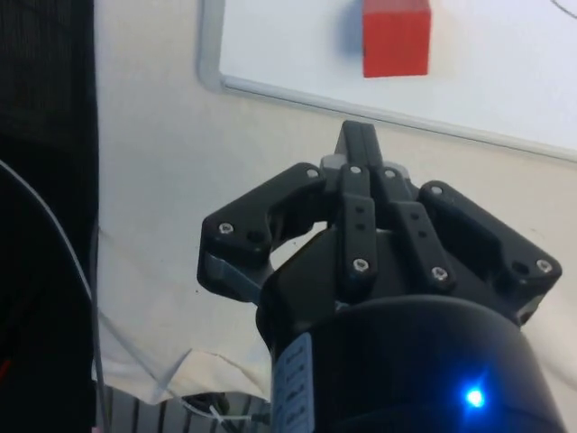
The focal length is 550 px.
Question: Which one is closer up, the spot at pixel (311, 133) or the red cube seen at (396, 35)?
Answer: the red cube seen at (396, 35)

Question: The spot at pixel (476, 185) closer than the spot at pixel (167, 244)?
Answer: yes

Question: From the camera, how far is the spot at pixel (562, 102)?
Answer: 0.481 m

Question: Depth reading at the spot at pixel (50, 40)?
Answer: 1.210 m

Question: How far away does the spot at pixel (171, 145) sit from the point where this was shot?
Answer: 0.547 m

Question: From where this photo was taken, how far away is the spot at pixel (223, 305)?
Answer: 0.678 m

